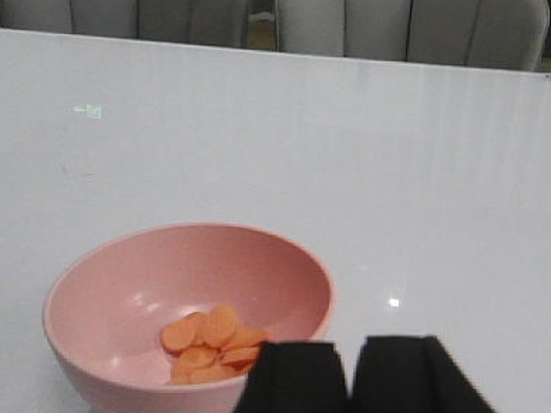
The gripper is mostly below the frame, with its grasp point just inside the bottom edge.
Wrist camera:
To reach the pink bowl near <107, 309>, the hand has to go left.
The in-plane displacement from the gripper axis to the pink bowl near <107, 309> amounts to 4.8 inches to the left and 4.3 inches down.
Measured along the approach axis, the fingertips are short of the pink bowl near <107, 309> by 8.7 inches.
